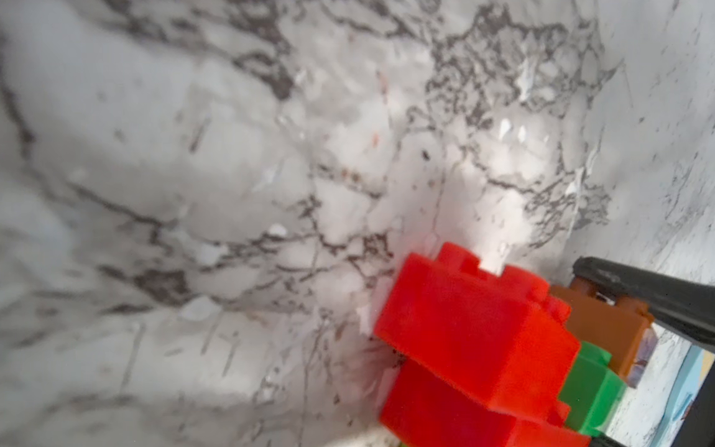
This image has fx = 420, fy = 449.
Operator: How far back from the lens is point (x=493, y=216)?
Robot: Approx. 4.4 in.
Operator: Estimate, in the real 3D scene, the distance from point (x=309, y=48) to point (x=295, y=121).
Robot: Approx. 0.4 in.
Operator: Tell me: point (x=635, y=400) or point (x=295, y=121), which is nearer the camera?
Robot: Point (x=295, y=121).
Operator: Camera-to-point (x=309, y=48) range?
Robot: Approx. 2.7 in.
